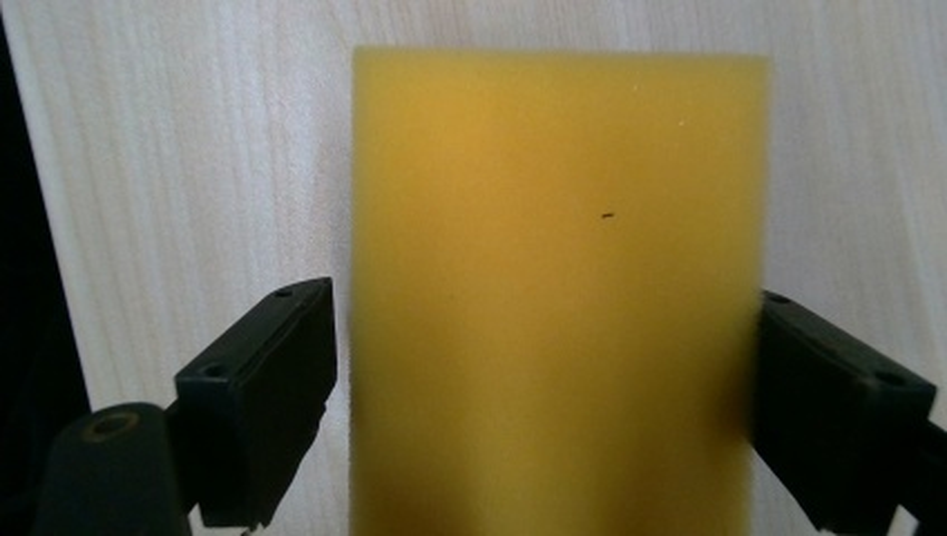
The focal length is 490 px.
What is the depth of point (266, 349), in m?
0.070
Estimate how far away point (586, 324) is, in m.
0.073
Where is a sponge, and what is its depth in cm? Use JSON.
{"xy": [559, 291], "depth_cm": 8.1}
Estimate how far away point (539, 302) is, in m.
0.082
